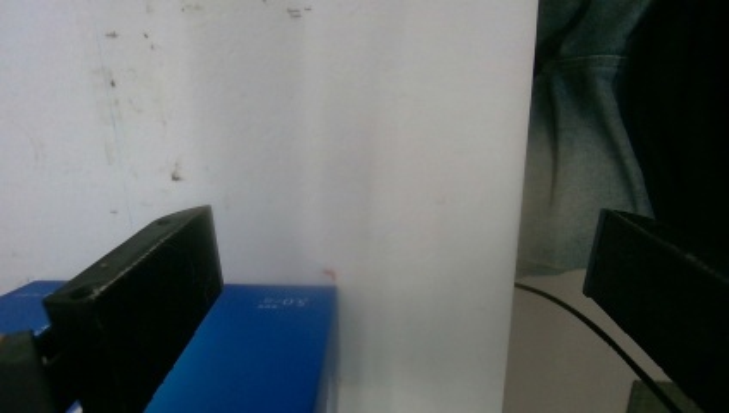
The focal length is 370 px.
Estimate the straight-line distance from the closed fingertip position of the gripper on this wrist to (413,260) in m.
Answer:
0.182

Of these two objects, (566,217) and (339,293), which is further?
(566,217)

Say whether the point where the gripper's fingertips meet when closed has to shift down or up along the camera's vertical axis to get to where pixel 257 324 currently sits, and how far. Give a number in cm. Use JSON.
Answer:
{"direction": "down", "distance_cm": 6.9}

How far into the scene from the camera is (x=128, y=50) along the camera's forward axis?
256 mm

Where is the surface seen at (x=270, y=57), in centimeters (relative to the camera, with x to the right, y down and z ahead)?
(-6.5, -10.3, 25.6)

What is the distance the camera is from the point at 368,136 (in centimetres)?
26.8

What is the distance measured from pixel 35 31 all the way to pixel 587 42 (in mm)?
456

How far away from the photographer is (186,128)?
0.268 meters

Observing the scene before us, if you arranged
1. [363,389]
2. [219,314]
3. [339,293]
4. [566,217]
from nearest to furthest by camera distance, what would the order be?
1. [219,314]
2. [339,293]
3. [363,389]
4. [566,217]

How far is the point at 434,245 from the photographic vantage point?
287 mm

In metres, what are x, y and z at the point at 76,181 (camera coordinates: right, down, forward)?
(-0.217, -0.019, 0.278)

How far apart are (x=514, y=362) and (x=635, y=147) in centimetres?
88.3

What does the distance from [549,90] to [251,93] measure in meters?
0.306

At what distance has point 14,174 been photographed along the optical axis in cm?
27.8

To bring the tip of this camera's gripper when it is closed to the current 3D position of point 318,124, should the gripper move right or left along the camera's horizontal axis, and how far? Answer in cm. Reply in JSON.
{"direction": "left", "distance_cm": 4.2}

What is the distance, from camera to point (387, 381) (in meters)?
0.316

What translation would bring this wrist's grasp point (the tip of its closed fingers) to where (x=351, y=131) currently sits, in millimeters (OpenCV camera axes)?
(-19, -61, 154)

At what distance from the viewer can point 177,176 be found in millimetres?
276

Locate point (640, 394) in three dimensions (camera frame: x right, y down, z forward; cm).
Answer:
(79.4, 54.2, 106.7)

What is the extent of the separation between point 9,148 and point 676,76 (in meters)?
0.526

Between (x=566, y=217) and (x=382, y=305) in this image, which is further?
(x=566, y=217)

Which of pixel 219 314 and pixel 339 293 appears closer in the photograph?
pixel 219 314

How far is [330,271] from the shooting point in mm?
293

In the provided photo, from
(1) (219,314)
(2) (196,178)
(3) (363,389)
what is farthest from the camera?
(3) (363,389)

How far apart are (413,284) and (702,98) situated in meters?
0.275

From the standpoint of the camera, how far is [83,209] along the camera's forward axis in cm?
28.3

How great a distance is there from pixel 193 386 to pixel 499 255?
22.2cm
